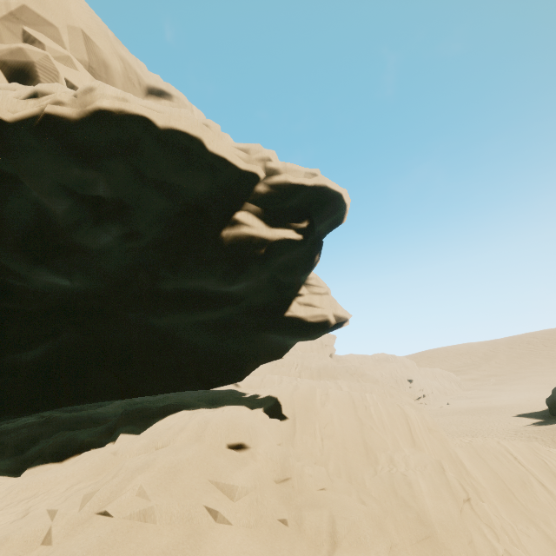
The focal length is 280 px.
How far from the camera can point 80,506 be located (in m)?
4.25

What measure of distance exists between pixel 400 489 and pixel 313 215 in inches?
381

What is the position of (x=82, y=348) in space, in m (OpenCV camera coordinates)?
(-6.78, 2.46, 9.66)

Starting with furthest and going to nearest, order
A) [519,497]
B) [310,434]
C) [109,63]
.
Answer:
1. [109,63]
2. [519,497]
3. [310,434]

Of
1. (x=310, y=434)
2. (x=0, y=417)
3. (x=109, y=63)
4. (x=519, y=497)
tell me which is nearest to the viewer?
(x=0, y=417)

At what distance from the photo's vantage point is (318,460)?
9.68 meters

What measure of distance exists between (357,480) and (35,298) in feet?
40.2

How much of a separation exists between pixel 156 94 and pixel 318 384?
28.8 m

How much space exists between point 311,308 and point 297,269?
170cm

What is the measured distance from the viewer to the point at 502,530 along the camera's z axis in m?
9.61

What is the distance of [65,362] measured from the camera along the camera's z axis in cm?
959

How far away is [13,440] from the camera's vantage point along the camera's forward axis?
10188 millimetres

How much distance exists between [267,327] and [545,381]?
92502 mm

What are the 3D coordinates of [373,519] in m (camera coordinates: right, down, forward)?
(2.31, 5.80, 6.68)

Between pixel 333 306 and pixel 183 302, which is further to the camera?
pixel 333 306

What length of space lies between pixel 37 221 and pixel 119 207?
2.18 metres

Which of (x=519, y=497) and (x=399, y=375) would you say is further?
(x=399, y=375)

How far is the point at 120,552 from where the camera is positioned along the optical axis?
3.50m

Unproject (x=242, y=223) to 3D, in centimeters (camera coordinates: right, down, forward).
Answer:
(-109, -169, 864)

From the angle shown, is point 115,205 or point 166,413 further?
point 166,413

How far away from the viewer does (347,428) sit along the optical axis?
12.7 metres

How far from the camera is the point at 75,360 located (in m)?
9.62

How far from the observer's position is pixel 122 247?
341 inches
